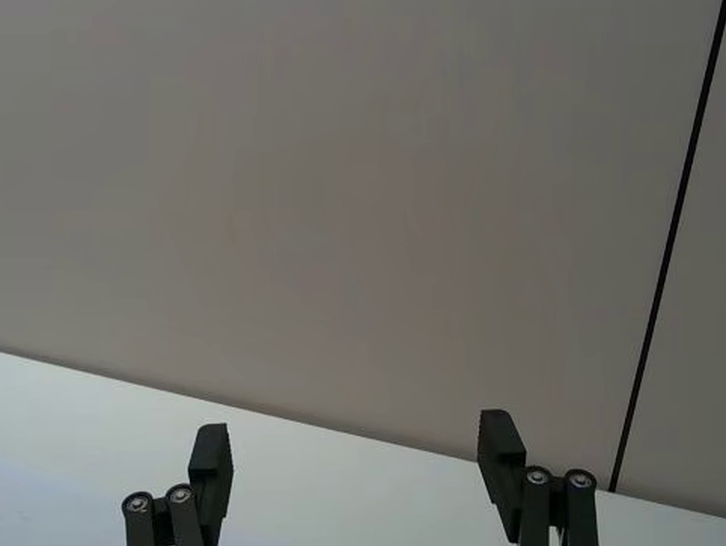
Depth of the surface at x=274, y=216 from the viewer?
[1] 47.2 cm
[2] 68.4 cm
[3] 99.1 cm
1
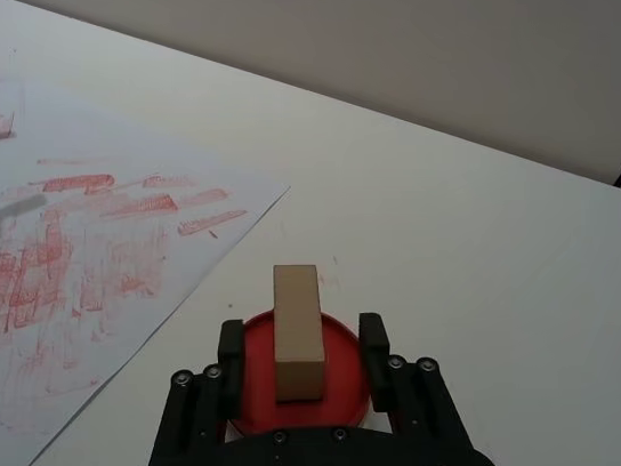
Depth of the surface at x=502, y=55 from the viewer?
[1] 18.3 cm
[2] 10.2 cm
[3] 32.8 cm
3
